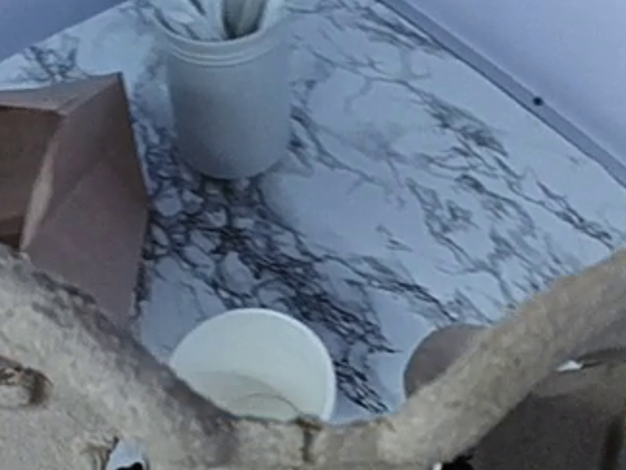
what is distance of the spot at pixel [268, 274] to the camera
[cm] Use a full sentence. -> The spot at pixel [268, 274] appears at a camera distance of 52.4 cm.
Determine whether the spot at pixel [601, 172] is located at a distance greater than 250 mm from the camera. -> yes
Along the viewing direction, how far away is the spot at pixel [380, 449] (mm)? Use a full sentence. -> Measured from the camera, the spot at pixel [380, 449] is 62 mm away.
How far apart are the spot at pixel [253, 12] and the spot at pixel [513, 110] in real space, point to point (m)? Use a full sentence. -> Taking depth into account, the spot at pixel [253, 12] and the spot at pixel [513, 110] are 0.274 m apart.
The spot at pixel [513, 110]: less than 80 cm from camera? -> yes
